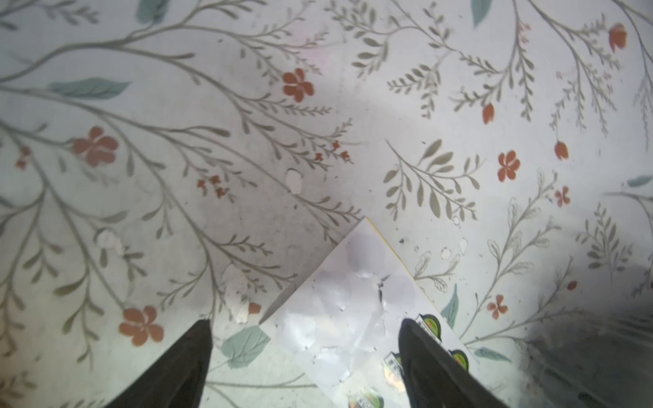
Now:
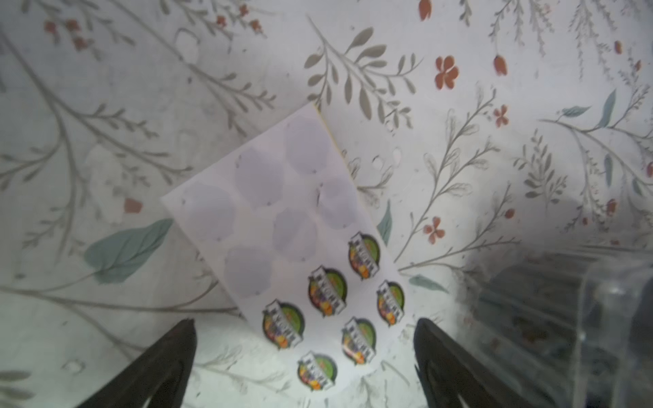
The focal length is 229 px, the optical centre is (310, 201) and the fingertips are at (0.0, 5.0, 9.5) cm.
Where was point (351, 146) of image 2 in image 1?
[422, 241]
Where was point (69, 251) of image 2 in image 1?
[211, 345]
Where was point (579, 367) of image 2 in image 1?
out of view
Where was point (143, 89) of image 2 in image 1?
[262, 219]
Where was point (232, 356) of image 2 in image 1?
out of view
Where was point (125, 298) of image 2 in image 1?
[248, 378]
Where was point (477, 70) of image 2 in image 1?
[538, 158]
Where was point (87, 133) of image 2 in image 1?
[224, 257]
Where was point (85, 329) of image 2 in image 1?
[221, 403]
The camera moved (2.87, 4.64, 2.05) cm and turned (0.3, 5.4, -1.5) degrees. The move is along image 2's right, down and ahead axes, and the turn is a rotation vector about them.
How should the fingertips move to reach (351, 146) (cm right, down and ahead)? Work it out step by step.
Same point in image 1: (422, 241)
Lens distortion: small
Without the rotation = (422, 241) rotated by (-0.3, -5.4, 1.5) degrees = (395, 243)
Shift in y = 243 − 146 = 97 px
Pixels from centre = 243 − 201 = 42 px
Depth = (focal length × move down − pixels from centre × move ahead) ÷ shift = (229 × 4.64 − 42 × 2.05) ÷ 97 = (1062.56 − 86.1) ÷ 97 = 976.46 ÷ 97 = 10.1 cm
Right of the camera = (x − centre x) × depth ÷ focal length = (351 − 310) × 10.1 ÷ 229 = 1.8 cm
Down from the camera = (y − centre y) × depth ÷ focal length = (146 − 201) × 10.1 ÷ 229 = -2.4 cm
From the fingertips = (right, down, depth) − fingertips = (1.8, -2.4, 10.1) − (0.0, 5.0, 9.5) = (1.8, -7.4, 0.6) cm
Would the fingertips close on that exact spot? no
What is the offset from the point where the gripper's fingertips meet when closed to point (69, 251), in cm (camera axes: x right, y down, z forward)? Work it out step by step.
Same point in image 1: (211, 345)
Lens distortion: small
Without the rotation = (211, 345) rotated by (-0.3, -5.4, 1.5) degrees = (180, 351)
Shift in x = 180 − 69 = 111 px
Pixels from centre = 180 − 310 = -130 px
Depth = (focal length × move right − pixels from centre × move ahead) ÷ shift = (229 × 2.87 − (-130) × 2.05) ÷ 111 = (657.23 − (-266.5)) ÷ 111 = 923.73 ÷ 111 = 8.3 cm
Right of the camera = (x − centre x) × depth ÷ focal length = (69 − 310) × 8.3 ÷ 229 = -8.7 cm
Down from the camera = (y − centre y) × depth ÷ focal length = (251 − 201) × 8.3 ÷ 229 = 1.8 cm
From the fingertips = (right, down, depth) − fingertips = (-8.7, 1.8, 8.3) − (0.0, 5.0, 9.5) = (-8.7, -3.2, -1.2) cm
Would the fingertips close on that exact spot? no
